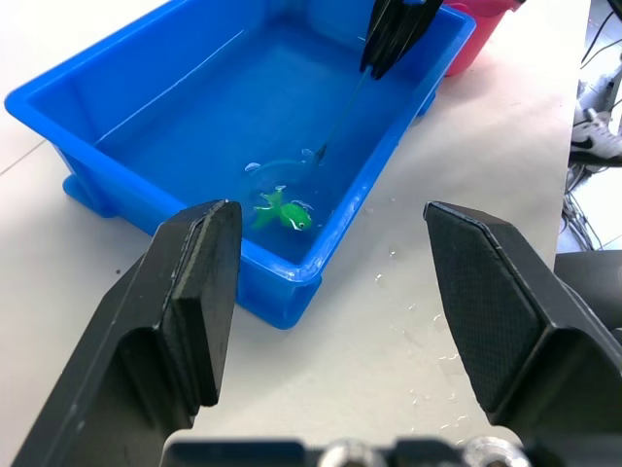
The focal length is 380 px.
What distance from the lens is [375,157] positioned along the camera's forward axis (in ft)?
0.638

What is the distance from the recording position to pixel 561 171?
325 mm

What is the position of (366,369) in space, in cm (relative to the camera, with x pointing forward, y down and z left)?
(20.5, 7.4, -3.1)

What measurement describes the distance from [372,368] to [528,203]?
193 mm

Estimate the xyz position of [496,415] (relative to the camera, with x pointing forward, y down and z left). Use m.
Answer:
(0.065, 0.032, -0.032)

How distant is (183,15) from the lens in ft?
0.782

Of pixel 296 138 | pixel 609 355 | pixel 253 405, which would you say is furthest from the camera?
pixel 296 138

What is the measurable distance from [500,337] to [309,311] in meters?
0.160

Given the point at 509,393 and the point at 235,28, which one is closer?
the point at 509,393

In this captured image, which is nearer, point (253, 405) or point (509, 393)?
point (509, 393)

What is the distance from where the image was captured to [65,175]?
0.769 feet

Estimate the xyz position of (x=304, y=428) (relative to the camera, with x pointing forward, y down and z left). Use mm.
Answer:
(182, 95, 2)

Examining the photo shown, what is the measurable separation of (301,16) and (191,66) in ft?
0.394

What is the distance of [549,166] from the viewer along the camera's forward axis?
325mm

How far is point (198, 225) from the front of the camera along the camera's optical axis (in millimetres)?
70

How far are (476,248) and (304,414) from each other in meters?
0.149

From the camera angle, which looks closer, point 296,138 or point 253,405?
point 253,405

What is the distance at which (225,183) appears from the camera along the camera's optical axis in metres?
0.241

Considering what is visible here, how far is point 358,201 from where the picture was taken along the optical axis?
0.181 meters

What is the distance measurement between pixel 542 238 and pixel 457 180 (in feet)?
0.251

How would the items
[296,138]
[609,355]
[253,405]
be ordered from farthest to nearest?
[296,138]
[253,405]
[609,355]

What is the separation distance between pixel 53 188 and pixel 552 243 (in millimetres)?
342

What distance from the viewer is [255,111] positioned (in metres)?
0.276
